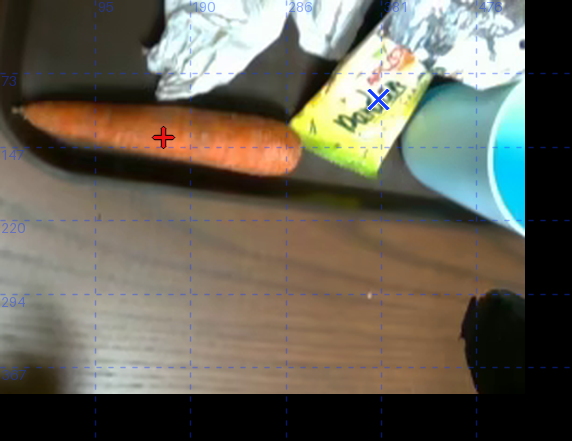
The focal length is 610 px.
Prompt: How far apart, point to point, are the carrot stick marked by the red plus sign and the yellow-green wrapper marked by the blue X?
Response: 0.11 metres.

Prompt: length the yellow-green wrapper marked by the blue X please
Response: 0.07 metres.

